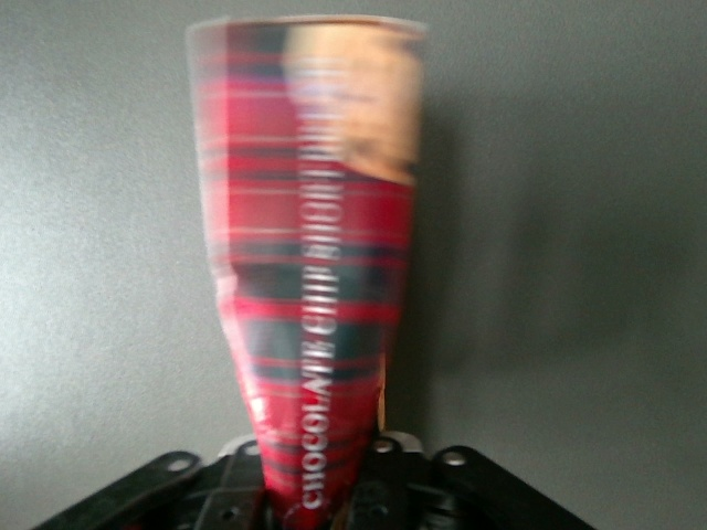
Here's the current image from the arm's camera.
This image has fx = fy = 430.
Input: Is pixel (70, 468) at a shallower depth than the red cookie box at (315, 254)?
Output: No
